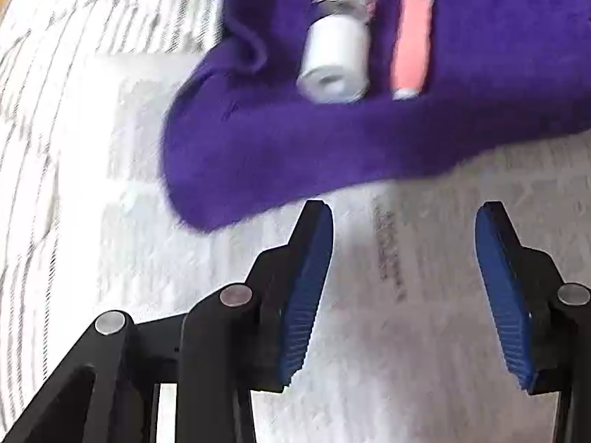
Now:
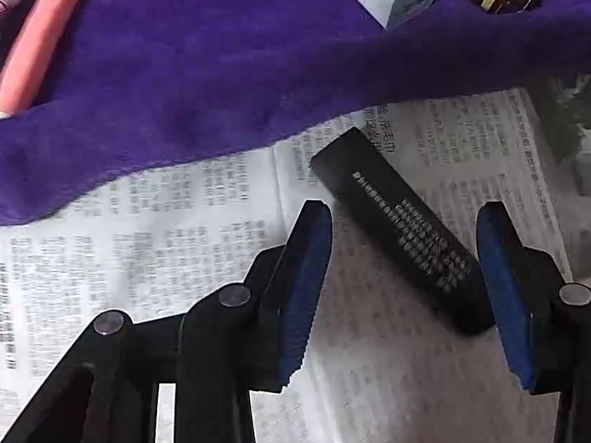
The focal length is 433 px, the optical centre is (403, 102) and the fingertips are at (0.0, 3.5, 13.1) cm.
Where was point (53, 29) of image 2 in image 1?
[428, 36]
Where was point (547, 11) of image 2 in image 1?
out of view
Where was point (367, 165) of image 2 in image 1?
out of view
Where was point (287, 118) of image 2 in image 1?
[586, 118]
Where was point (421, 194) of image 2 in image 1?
out of view
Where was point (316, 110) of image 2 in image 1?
out of view
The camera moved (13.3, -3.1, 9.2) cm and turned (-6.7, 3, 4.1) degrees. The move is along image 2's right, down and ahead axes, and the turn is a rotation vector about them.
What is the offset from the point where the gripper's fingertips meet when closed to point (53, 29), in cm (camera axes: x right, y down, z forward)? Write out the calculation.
Same point in image 1: (428, 36)
Lens distortion: too large to triangulate
Depth ≈ 12.6 cm
Right of the camera ≈ -13.6 cm
Down from the camera ≈ -2.9 cm
Offset = (right, down, depth) - fingertips = (-13.6, -2.9, 12.6) - (0.0, 3.5, 13.1) = (-13.6, -6.4, -0.5) cm
Between the fingers? no
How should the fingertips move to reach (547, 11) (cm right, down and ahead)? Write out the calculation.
Same point in image 1: out of view, so can't triangulate
Depth ≈ 14.4 cm
Right of the camera ≈ 5.1 cm
Down from the camera ≈ -3.2 cm
Offset = (right, down, depth) - fingertips = (5.1, -3.2, 14.4) - (0.0, 3.5, 13.1) = (5.1, -6.7, 1.3) cm
Between the fingers? no
